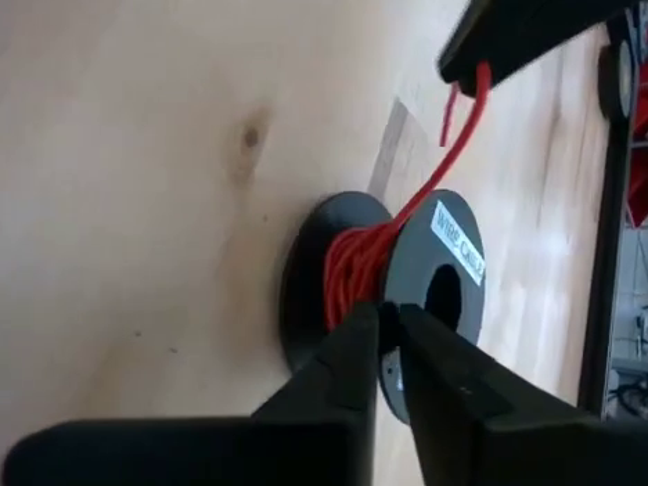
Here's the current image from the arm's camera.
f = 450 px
The labelled flange at column 410, row 269 has a depth from the camera of 4.3 inches.
From the lens, the reel at column 378, row 283 is about 4.2 inches away.
The image puts pixel column 546, row 463 at a depth of 1.6 inches.
Comparing how far pixel column 115, row 294 and pixel column 499, row 396 are from the camera, the nearer is pixel column 499, row 396.
Pixel column 87, row 103 sits 3.5 inches from the camera.
Pixel column 230, row 57 has a depth from the camera of 4.4 inches.
